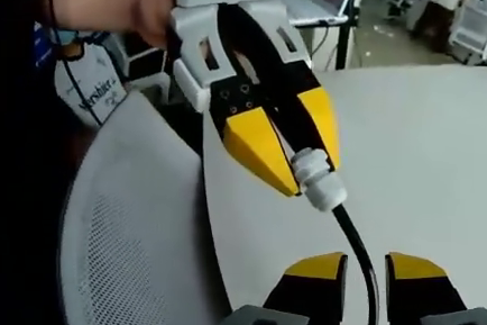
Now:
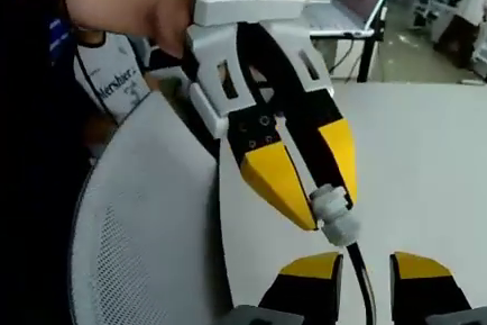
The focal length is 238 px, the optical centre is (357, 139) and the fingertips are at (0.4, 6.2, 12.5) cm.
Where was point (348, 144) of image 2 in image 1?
[327, 110]
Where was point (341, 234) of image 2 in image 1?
[322, 194]
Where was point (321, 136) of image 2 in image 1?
[300, 102]
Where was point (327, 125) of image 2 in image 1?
[305, 92]
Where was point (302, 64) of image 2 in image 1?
[280, 39]
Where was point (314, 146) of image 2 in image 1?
[294, 112]
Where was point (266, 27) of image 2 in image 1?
[245, 7]
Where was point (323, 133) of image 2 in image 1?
[302, 99]
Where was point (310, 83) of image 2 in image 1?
[288, 56]
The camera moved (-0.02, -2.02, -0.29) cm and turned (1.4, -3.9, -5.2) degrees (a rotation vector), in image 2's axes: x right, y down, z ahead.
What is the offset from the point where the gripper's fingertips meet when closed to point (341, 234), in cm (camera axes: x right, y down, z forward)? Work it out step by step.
In image 1: (322, 194)
Lens distortion: too large to triangulate
Estimated depth ≈ 11.6 cm
Right of the camera ≈ -0.8 cm
Down from the camera ≈ 4.9 cm
From the fingertips = (right, down, depth) - fingertips = (-0.8, 4.9, 11.6) - (0.4, 6.2, 12.5) = (-1.2, -1.3, -0.9) cm
Between the fingers? maybe
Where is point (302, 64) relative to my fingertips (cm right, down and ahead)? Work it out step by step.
In image 1: (280, 39)
Lens distortion: too large to triangulate
Estimated depth ≈ 14.5 cm
Right of the camera ≈ -3.5 cm
Down from the camera ≈ -4.8 cm
From the fingertips = (right, down, depth) - fingertips = (-3.5, -4.8, 14.5) - (0.4, 6.2, 12.5) = (-3.9, -11.0, 2.0) cm
Between the fingers? no
